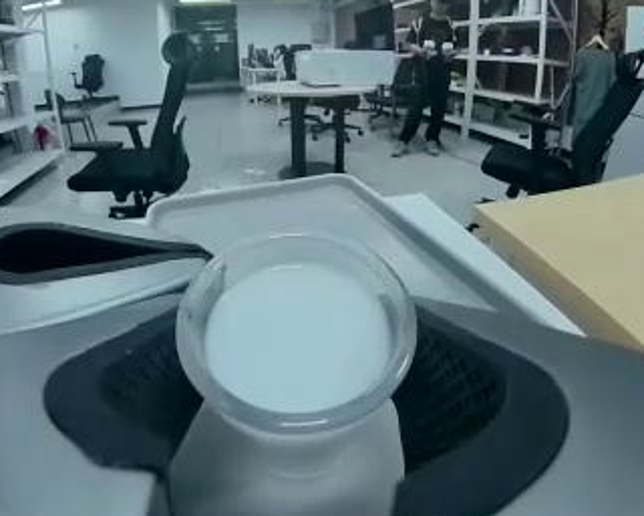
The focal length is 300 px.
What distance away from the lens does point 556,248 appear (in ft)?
1.056

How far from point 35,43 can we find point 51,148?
3627 mm

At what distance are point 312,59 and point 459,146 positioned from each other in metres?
2.129

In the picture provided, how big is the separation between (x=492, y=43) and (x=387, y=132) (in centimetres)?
173.3

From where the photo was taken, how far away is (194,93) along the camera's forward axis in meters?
5.101

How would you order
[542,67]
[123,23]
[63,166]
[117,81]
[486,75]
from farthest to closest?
[117,81] → [123,23] → [486,75] → [63,166] → [542,67]

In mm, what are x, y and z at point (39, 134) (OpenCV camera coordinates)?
(-3085, -1078, 2330)

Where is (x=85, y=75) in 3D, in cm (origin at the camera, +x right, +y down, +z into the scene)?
(-473.2, -321.3, 420.1)

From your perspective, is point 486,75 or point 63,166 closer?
point 63,166

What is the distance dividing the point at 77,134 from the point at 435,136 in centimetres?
485.2

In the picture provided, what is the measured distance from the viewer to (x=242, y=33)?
4429 millimetres

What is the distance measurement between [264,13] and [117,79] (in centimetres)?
342.6

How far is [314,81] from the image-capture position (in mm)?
1786

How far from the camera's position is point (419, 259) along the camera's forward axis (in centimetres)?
28.2

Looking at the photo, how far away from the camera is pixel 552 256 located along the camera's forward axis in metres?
0.310

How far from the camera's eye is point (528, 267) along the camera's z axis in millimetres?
328

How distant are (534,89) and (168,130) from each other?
3689 mm

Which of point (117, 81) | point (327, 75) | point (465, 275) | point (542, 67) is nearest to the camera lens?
point (465, 275)

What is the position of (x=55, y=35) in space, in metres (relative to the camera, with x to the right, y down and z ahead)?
(-5.493, -3.980, 3.651)

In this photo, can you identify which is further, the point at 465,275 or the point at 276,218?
the point at 276,218

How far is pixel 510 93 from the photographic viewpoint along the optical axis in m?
2.804

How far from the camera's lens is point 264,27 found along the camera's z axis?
4.439 metres

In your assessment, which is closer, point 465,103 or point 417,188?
point 417,188
